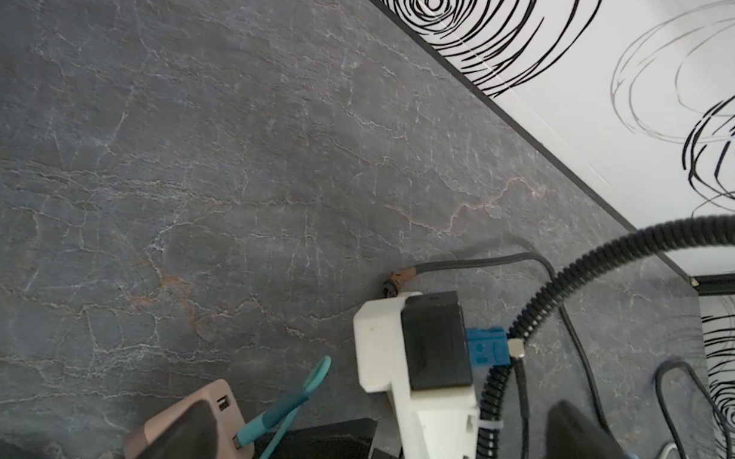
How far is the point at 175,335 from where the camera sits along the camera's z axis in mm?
238

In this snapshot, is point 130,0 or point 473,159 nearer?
point 130,0

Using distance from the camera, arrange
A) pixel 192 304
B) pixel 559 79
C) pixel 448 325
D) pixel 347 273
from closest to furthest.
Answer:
1. pixel 448 325
2. pixel 192 304
3. pixel 347 273
4. pixel 559 79

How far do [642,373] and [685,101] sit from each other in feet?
1.123

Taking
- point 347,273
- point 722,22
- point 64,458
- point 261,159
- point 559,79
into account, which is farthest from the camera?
point 559,79

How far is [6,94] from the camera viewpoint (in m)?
0.208

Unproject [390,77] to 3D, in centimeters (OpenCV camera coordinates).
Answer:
(2.2, -13.6, 36.8)

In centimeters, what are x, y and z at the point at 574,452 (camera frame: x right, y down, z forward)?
(4.4, 4.3, 8.7)

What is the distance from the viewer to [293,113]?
0.303 meters

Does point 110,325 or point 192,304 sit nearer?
point 110,325

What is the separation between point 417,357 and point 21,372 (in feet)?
0.606

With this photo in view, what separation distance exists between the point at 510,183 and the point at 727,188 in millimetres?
355

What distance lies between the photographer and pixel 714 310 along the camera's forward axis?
0.760 metres

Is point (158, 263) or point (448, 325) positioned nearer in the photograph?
point (448, 325)

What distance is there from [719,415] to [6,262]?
888 millimetres

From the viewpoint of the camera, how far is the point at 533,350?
0.425 meters

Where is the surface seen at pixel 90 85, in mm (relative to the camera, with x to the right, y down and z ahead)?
(-158, -78, 230)

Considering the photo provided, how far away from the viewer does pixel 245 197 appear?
0.893 ft

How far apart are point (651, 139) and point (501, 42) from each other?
246 millimetres

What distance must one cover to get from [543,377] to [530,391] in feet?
0.083

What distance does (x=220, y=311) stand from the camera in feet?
0.831

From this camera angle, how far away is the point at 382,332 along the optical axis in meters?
0.164

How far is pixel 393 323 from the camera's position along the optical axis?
0.162 metres
